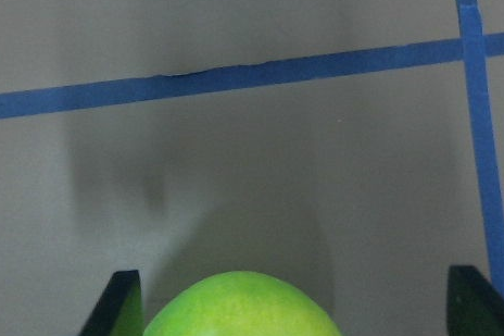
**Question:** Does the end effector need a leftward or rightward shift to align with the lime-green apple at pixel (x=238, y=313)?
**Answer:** left

